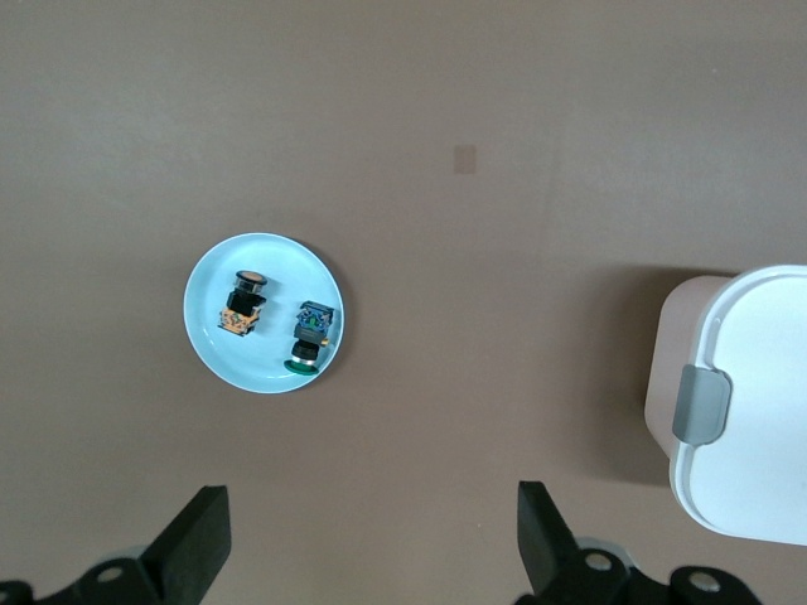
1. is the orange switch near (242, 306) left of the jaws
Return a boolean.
True
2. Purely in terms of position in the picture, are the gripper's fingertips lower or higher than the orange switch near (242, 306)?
Lower
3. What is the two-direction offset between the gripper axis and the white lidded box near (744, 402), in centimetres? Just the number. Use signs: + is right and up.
(28.1, -3.4)
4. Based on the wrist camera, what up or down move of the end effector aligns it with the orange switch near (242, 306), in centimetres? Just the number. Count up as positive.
3.0
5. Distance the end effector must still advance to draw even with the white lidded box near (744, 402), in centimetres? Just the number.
22.4
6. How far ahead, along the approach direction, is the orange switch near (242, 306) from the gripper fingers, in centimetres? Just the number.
37.6
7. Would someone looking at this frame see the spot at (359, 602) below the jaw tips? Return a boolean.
True
